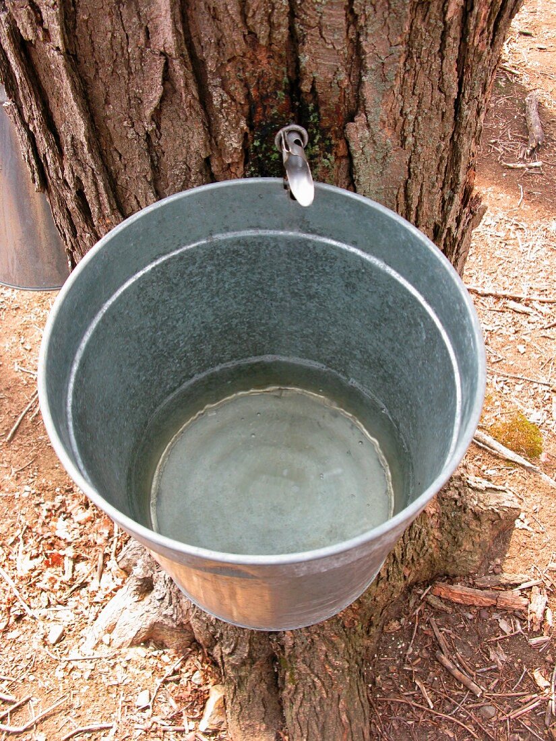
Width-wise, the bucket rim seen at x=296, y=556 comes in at 265 mm.
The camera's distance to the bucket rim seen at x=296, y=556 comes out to 562 mm.
